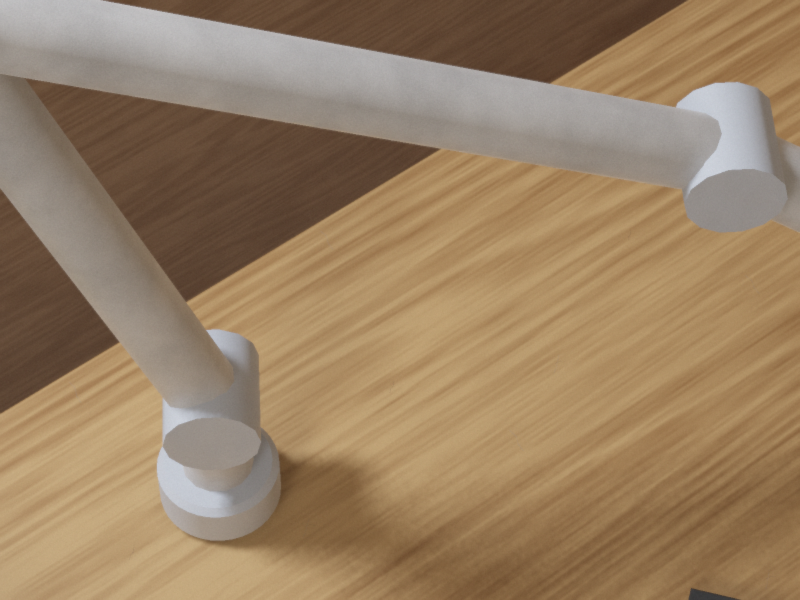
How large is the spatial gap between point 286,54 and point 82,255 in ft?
0.523

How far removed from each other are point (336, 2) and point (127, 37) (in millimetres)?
858

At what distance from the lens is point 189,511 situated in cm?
150.8

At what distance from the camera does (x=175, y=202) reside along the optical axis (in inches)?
82.99

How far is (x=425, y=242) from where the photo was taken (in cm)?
166.5

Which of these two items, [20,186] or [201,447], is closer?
[20,186]

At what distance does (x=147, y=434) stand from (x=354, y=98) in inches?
15.06

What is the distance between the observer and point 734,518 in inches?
60.71

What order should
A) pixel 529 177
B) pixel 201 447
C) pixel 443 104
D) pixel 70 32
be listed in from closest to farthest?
1. pixel 70 32
2. pixel 443 104
3. pixel 201 447
4. pixel 529 177

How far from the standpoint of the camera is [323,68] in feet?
4.140

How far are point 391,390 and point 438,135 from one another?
331mm

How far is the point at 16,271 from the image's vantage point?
203.0cm

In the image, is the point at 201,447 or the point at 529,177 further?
the point at 529,177

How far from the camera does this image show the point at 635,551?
1.528 m

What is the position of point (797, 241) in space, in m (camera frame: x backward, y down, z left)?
(-1.666, -0.038, -0.261)

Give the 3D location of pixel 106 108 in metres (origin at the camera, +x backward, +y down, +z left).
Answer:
(-1.962, -0.148, 0.227)

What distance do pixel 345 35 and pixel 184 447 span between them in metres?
0.720

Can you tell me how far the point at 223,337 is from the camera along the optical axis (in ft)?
4.804

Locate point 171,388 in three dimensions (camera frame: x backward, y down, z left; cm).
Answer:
(-142.2, 5.0, 12.8)

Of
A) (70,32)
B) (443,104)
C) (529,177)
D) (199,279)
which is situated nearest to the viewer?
(70,32)

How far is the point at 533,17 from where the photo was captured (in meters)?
2.273

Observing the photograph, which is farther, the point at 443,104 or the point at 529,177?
the point at 529,177

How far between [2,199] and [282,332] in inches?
16.40
